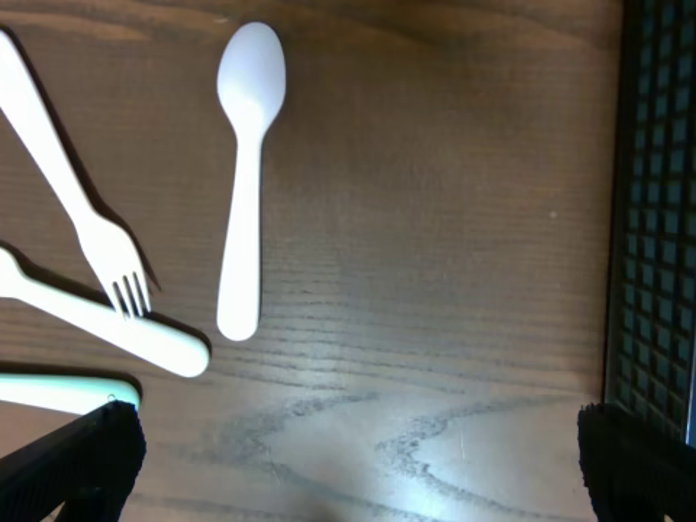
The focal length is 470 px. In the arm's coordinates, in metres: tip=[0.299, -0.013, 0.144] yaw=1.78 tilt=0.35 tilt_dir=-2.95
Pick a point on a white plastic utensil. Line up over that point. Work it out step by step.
White plastic utensil: at (108, 245)
Going straight down, the gripper lands at: (350, 292)
Error right in the picture ≈ -0.125 m
Error up in the picture ≈ 0.026 m
Picture right, in the arm's axes = (cos(yaw), sin(yaw)) = (cos(1.78), sin(1.78)) = (-0.208, 0.978)
Picture up, in the arm's axes = (-sin(yaw), cos(yaw)) = (-0.978, -0.208)
Move = error right × picture right + error up × picture up = -0.125 × (-0.208, 0.978) + 0.026 × (-0.978, -0.208) = (0.001, -0.128) m
Goal = tip + move = (0.299, -0.013) + (0.001, -0.128) = (0.300, -0.141) m
Distance to move = √(0.001² + (-0.128)²) = 0.128 m
Lined up to begin with (within 0.02 m)? 0.128 ≥ 0.02, so no
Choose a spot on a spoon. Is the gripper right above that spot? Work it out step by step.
Spoon: at (68, 393)
Going straight down, the gripper lands at: (350, 292)
Error right in the picture ≈ -0.153 m
Error up in the picture ≈ -0.055 m
Picture right, in the arm's axes = (cos(yaw), sin(yaw)) = (cos(1.78), sin(1.78)) = (-0.208, 0.978)
Picture up, in the arm's axes = (-sin(yaw), cos(yaw)) = (-0.978, -0.208)
Move = error right × picture right + error up × picture up = -0.153 × (-0.208, 0.978) + (-0.055) × (-0.978, -0.208) = (0.086, -0.138) m
Goal = tip + move = (0.299, -0.013) + (0.086, -0.138) = (0.385, -0.151) m
Distance to move = √(0.086² + (-0.138)²) = 0.163 m
Lined up (within 0.02 m)? 0.163 ≥ 0.02, so no
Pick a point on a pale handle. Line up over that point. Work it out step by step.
Pale handle: at (0, 67)
Going straight down, the gripper lands at: (350, 292)
Error right in the picture ≈ -0.172 m
Error up in the picture ≈ 0.113 m
Picture right, in the arm's axes = (cos(yaw), sin(yaw)) = (cos(1.78), sin(1.78)) = (-0.208, 0.978)
Picture up, in the arm's axes = (-sin(yaw), cos(yaw)) = (-0.978, -0.208)
Move = error right × picture right + error up × picture up = -0.172 × (-0.208, 0.978) + 0.113 × (-0.978, -0.208) = (-0.075, -0.192) m
Goal = tip + move = (0.299, -0.013) + (-0.075, -0.192) = (0.224, -0.205) m
Distance to move = √((-0.075)² + (-0.192)²) = 0.206 m
Lined up to begin with (within 0.02 m)? 0.206 ≥ 0.02, so no
